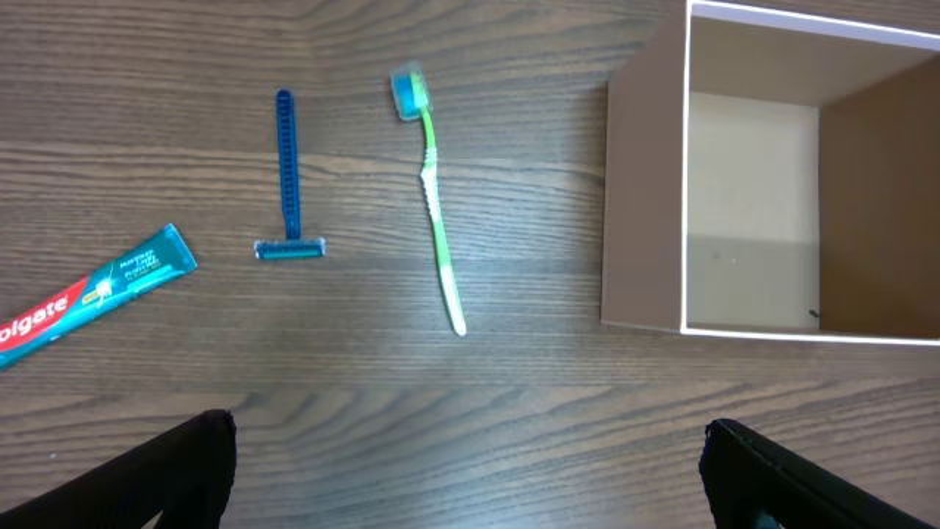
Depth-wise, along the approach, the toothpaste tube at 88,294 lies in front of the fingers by 0.18 m.
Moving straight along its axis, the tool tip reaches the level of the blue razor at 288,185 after 0.24 m.
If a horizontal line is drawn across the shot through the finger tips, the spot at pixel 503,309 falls above it.
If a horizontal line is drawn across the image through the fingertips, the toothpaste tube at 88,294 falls above it.
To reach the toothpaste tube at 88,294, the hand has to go left.
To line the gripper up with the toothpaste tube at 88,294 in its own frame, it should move 0.23 m to the left and 0.07 m down.
